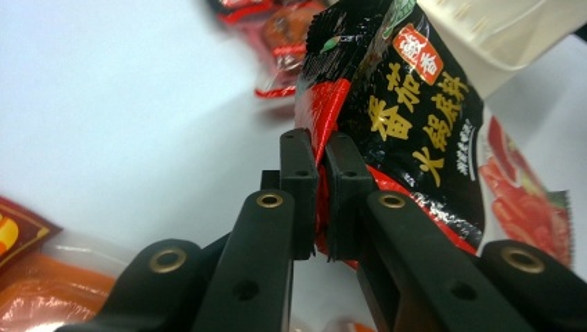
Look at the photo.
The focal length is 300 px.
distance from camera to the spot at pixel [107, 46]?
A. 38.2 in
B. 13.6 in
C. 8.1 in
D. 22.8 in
C
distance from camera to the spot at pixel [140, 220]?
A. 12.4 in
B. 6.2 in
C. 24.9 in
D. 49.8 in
B
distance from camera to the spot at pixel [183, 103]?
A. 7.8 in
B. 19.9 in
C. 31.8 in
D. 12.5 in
A
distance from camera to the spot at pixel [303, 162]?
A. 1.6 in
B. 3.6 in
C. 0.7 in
B
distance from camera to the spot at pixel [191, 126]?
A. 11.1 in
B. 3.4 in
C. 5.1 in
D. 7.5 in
D
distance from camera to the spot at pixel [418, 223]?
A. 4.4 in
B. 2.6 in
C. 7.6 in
B
